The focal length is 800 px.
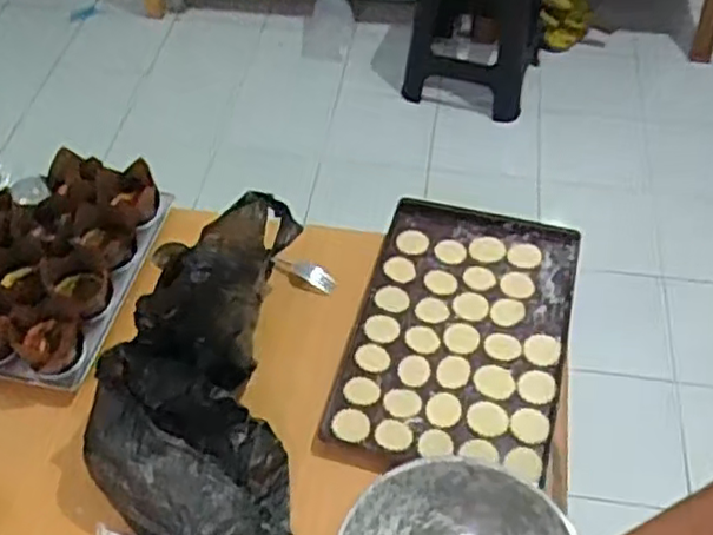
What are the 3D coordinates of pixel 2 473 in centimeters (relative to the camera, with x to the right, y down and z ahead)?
(-37.5, 21.8, 84.7)

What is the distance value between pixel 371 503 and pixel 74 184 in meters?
0.558

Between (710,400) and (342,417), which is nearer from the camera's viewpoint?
(342,417)

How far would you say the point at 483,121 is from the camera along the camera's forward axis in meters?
2.311

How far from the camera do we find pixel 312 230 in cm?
103.6

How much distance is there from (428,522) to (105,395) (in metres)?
0.341

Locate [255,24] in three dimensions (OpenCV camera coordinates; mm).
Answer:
(-301, -724, 2368)

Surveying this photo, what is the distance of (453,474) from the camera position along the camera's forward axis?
765 mm

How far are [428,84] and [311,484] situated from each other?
1.684 m

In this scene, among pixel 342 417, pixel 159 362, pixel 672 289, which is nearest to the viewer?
pixel 159 362

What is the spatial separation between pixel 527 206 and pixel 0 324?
75.58 inches

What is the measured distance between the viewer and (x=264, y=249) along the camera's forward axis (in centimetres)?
93.9

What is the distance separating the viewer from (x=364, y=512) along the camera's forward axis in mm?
758

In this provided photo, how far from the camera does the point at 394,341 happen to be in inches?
36.90

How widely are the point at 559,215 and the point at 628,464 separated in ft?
3.306

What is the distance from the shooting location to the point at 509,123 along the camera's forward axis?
236.3cm

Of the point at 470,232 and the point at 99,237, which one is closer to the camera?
the point at 99,237

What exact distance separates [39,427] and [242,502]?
25.4 cm

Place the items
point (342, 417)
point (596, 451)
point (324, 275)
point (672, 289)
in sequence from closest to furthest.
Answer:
1. point (342, 417)
2. point (324, 275)
3. point (596, 451)
4. point (672, 289)

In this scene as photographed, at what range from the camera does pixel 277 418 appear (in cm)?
85.1

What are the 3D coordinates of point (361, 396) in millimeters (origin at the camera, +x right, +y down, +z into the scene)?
(5, 144, 891)

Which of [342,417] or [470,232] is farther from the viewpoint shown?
[470,232]

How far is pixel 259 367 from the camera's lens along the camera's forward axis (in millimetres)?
871
